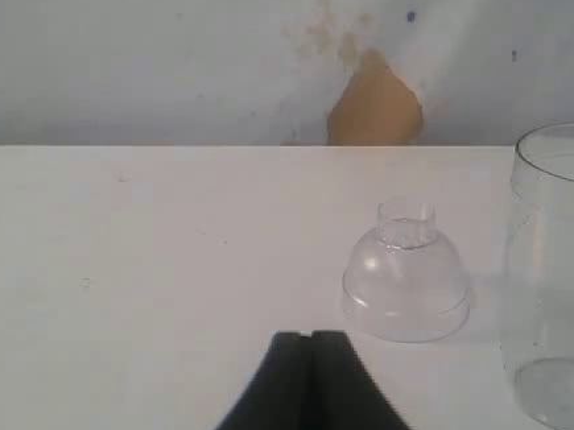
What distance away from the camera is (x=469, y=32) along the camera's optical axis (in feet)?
1.822

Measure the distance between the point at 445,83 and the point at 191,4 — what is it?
23.6 centimetres

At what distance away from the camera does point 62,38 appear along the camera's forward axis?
1.957ft

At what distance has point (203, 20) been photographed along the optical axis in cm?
57.4

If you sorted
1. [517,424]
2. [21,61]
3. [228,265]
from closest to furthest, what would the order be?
[517,424]
[228,265]
[21,61]

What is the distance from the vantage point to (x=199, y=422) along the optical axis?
311 mm

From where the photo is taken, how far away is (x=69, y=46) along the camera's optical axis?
0.600 metres

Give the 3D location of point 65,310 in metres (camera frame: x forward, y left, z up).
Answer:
(0.396, 0.133, -0.057)

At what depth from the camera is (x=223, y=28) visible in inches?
22.65

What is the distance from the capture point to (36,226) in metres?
0.493

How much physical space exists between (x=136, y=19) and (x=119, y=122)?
0.343 ft

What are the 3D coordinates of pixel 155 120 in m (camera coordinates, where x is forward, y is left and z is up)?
(0.630, 0.128, 0.092)

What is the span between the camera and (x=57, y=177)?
568 mm

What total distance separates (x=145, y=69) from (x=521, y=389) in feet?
1.448

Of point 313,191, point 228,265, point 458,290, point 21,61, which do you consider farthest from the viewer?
point 21,61

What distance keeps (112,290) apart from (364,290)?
0.160 metres

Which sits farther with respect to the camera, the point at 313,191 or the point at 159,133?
the point at 159,133

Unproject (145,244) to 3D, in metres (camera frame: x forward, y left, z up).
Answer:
(0.458, 0.099, -0.021)

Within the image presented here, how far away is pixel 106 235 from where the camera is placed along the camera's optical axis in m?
0.475

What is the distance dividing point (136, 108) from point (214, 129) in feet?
0.252

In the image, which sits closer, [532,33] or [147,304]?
[147,304]

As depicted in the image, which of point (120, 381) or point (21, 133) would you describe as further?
point (21, 133)

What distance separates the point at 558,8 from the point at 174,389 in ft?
1.435
